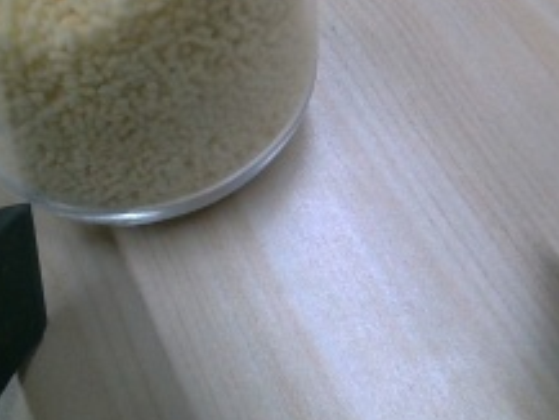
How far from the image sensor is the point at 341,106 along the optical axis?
8.1cm

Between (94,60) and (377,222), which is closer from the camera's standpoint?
(94,60)

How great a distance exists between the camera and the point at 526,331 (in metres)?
0.066

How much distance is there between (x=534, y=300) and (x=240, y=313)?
35mm

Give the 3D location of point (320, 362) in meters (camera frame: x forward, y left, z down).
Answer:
(0.065, -0.005, 0.017)

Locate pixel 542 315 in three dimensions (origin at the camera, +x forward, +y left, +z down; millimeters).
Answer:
(67, -31, 12)

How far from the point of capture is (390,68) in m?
0.084

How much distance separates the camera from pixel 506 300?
6.8cm

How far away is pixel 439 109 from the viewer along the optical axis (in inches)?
3.15

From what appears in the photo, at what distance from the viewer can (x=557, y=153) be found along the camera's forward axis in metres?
0.076

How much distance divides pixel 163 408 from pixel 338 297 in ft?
0.078

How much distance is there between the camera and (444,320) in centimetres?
6.7

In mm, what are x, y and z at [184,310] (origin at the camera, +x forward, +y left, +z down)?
(68, 12, 12)

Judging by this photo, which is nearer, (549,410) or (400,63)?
(549,410)

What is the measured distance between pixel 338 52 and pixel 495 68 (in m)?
0.023

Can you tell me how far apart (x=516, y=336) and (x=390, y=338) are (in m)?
0.015

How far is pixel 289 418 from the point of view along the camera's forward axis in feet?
0.205

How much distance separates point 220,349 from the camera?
0.066 meters

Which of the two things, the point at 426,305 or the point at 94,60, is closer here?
the point at 94,60
